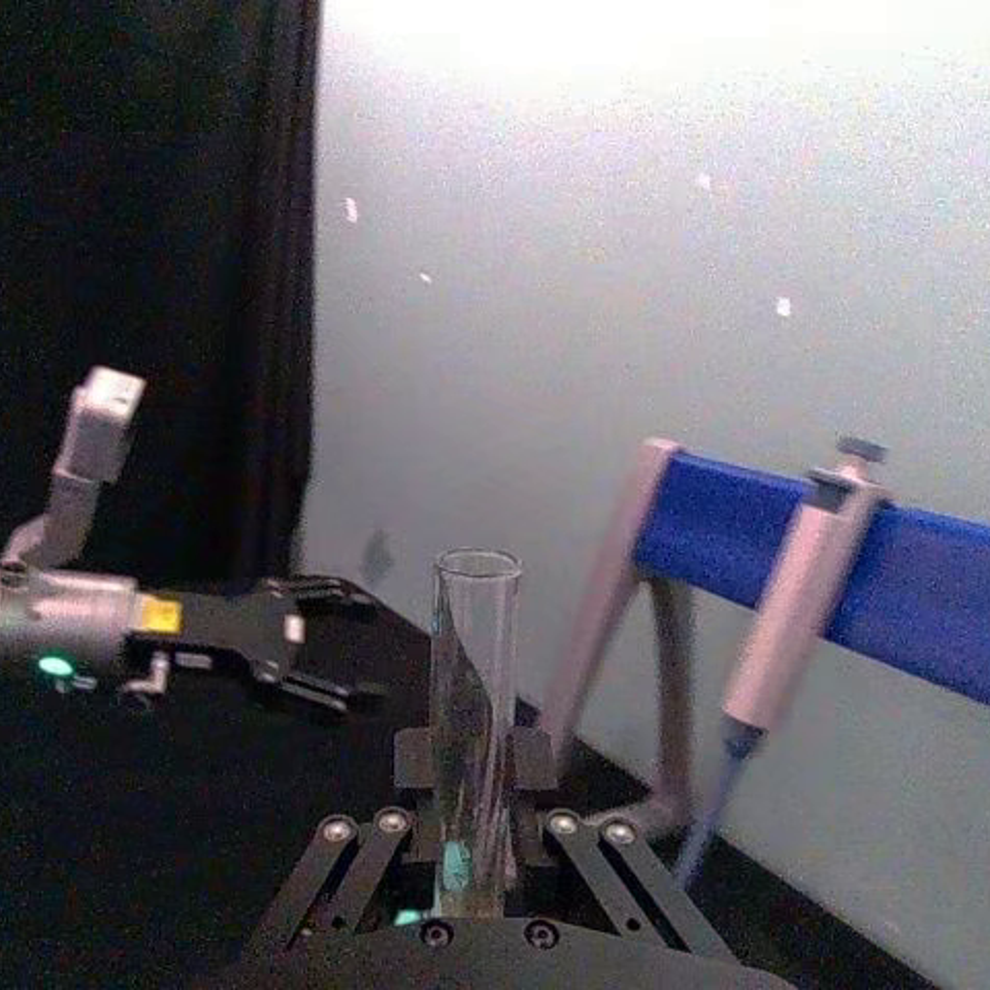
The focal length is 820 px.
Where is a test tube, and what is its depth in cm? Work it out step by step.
Pixel: (473, 638)
Edge pixels: (432, 731), (508, 734)
Size in the image = √((508 − 432)² + (734 − 731)²) = 76 px
Actual size ≈ 1.3 cm
Distance = focal length × actual size / size in the image = 820 × 1.3 / 76 = 14.0 cm
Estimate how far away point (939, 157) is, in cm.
43.7
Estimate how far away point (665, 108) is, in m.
0.592
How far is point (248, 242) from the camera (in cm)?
106.8
